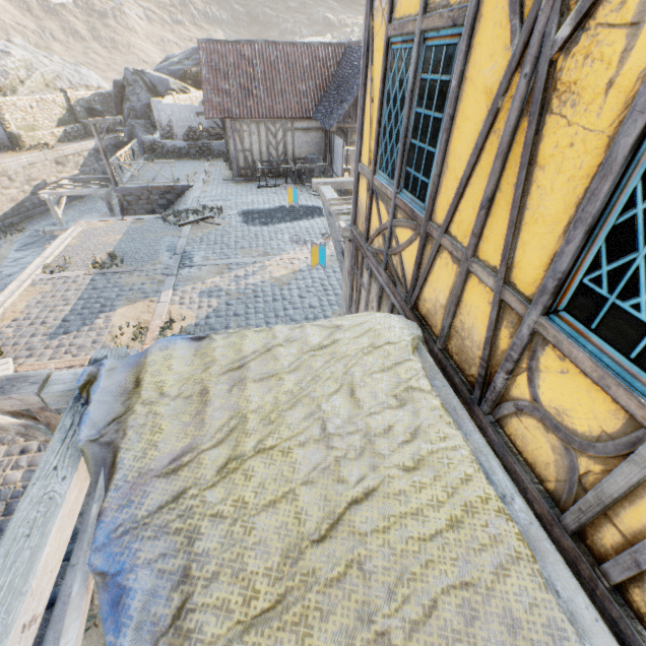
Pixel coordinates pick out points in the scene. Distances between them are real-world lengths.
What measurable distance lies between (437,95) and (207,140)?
24.0 m

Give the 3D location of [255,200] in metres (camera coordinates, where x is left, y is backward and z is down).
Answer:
(3.23, -15.56, -5.85)

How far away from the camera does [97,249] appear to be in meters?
11.4

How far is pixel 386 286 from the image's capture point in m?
4.19

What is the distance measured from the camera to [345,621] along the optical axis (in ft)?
4.93

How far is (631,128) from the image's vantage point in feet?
4.30

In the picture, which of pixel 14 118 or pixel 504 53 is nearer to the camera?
pixel 504 53

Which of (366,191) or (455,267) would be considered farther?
(366,191)

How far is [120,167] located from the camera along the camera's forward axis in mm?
28514

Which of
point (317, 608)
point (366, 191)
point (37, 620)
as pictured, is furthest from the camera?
point (366, 191)

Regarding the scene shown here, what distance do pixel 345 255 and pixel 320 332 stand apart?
11.0ft

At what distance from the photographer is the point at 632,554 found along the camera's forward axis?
4.89ft

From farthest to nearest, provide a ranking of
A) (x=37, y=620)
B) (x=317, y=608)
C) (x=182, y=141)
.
(x=182, y=141)
(x=37, y=620)
(x=317, y=608)

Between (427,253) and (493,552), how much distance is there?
91.8 inches

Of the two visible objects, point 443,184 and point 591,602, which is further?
point 443,184

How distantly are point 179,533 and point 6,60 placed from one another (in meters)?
44.2

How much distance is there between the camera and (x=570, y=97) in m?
1.58

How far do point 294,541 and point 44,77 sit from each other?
45082 millimetres

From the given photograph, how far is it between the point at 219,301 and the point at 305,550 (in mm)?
7946

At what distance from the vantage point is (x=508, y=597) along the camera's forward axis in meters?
1.58

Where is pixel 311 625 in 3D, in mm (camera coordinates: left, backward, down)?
(54, -1491, 1390)

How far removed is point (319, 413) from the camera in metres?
2.40

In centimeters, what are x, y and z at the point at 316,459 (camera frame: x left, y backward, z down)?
(4, -212, 89)
